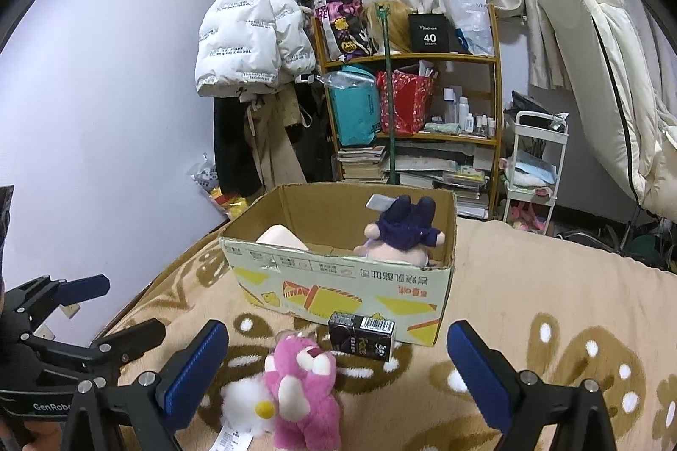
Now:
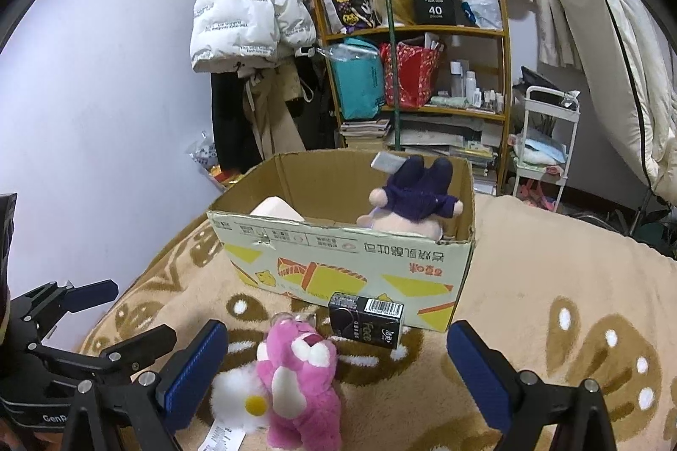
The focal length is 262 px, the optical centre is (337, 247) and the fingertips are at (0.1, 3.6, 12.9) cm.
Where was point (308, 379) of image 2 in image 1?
[312, 386]
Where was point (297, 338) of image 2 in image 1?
[301, 351]
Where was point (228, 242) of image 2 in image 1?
[238, 266]
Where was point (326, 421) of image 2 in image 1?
[327, 424]
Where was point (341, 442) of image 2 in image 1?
[340, 443]
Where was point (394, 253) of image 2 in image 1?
[385, 278]
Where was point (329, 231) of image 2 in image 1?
[330, 259]
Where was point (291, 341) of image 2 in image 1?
[296, 353]
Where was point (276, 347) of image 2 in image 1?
[282, 359]
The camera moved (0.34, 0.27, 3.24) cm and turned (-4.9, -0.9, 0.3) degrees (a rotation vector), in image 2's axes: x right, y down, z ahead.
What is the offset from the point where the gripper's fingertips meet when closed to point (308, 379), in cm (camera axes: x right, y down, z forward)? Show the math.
In image 1: (312, 386)
Lens distortion: too large to triangulate
Depth by eye ~ 16.9 cm
Right of the camera ~ -2.0 cm
Down from the camera ~ 9.4 cm
From the fingertips = (right, down, depth) - fingertips = (-2.0, 9.4, 16.9) - (0.1, 3.6, 12.9) = (-2.1, 5.8, 4.0) cm
Would the fingertips close on that exact spot? no
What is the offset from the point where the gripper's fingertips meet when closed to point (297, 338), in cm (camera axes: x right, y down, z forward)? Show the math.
In image 1: (301, 351)
Lens distortion: too large to triangulate
Depth by eye ~ 19.1 cm
Right of the camera ~ -3.1 cm
Down from the camera ~ 7.0 cm
From the fingertips = (right, down, depth) - fingertips = (-3.1, 7.0, 19.1) - (0.1, 3.6, 12.9) = (-3.2, 3.4, 6.2) cm
Would the fingertips close on that exact spot? no
